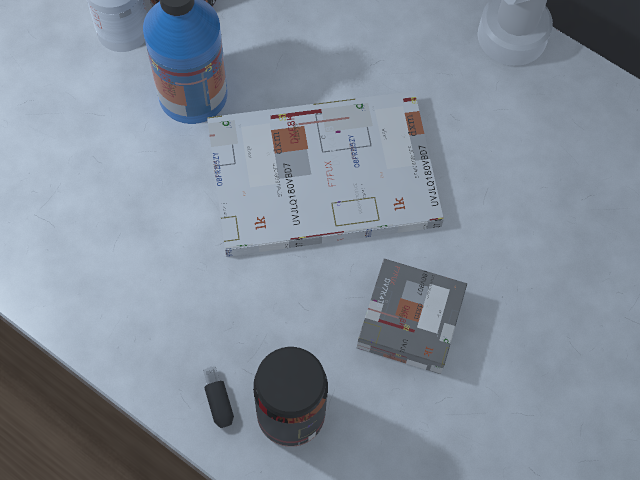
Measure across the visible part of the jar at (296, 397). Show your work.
Actual span ≈ 5.7 cm
Edges: (254, 397), (326, 397)
Apparent span = 326 - 254 = 72 px
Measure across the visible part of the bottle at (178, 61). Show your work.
Actual span ≈ 6.7 cm
Edges: (151, 65), (223, 57)
Apparent span = √((223 - 151)² + (65 - 57)²) = 72 px
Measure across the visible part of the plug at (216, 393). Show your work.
Actual span ≈ 5.5 cm
Edges: (208, 367), (226, 426)
Apparent span = √((226 - 208)² + (426 - 367)²) = 62 px
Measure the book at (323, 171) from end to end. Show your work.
Actual span ≈ 20.6 cm
Edges: (217, 186), (429, 158)
Apparent span = √((429 - 217)² + (186 - 158)²) = 214 px
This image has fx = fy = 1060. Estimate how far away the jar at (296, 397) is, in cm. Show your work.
Distance = focal length · actual span / apparent span = 1060 · 5.7 / 72 = 83.9 cm
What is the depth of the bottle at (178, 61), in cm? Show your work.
Distance = focal length · actual span / apparent span = 1060 · 6.7 / 72 = 98.6 cm
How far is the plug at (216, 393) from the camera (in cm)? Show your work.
Distance = focal length · actual span / apparent span = 1060 · 5.5 / 62 = 94.0 cm
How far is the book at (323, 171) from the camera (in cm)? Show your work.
Distance = focal length · actual span / apparent span = 1060 · 20.6 / 214 = 102.0 cm
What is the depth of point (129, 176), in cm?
102.4
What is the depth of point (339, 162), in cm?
101.6
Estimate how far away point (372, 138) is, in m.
1.027
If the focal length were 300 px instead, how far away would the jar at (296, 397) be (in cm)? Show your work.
Distance = focal length · actual span / apparent span = 300 · 5.7 / 72 = 23.8 cm
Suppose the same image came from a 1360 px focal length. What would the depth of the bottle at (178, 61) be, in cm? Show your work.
Distance = focal length · actual span / apparent span = 1360 · 6.7 / 72 = 126.6 cm
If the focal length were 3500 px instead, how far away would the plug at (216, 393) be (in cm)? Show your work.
Distance = focal length · actual span / apparent span = 3500 · 5.5 / 62 = 310.5 cm
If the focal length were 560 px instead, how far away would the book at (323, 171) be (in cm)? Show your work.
Distance = focal length · actual span / apparent span = 560 · 20.6 / 214 = 53.9 cm
